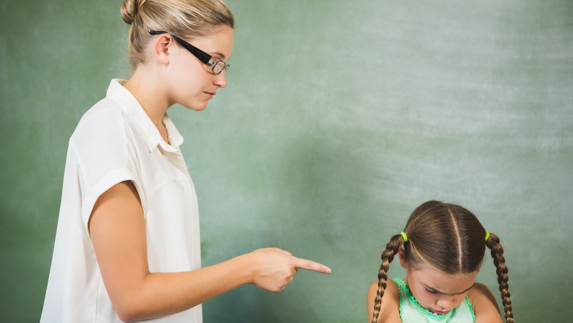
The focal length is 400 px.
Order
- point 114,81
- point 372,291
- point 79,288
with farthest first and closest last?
point 372,291 → point 114,81 → point 79,288

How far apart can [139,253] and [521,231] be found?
1.56 m

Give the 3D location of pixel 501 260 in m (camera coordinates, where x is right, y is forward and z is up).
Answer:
(0.64, 1.18, -0.29)

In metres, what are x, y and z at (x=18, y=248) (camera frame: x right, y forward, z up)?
(-1.25, 1.85, -0.41)

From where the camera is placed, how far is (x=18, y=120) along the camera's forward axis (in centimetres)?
182

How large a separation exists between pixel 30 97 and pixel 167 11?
1.27 m

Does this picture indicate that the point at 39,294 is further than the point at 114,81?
Yes

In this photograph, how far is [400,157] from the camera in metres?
1.68

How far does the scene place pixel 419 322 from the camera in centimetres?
125

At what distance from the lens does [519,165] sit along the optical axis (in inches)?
64.5

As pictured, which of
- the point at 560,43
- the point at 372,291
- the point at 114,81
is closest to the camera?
the point at 114,81

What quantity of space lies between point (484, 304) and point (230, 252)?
3.36 ft

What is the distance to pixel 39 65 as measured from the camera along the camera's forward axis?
71.3 inches

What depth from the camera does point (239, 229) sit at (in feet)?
5.83

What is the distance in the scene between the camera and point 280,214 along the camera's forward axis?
1750 mm

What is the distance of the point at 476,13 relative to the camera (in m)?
1.61

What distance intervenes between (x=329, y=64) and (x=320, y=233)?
2.40 ft

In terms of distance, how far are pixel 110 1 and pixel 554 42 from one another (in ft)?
6.23

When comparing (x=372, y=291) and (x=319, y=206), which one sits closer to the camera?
(x=372, y=291)

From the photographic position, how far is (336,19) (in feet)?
5.50

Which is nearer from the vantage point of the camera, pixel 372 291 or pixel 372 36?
pixel 372 291

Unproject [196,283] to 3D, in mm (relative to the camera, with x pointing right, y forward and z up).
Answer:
(-181, 798, -245)

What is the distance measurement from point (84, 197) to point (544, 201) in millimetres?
1695
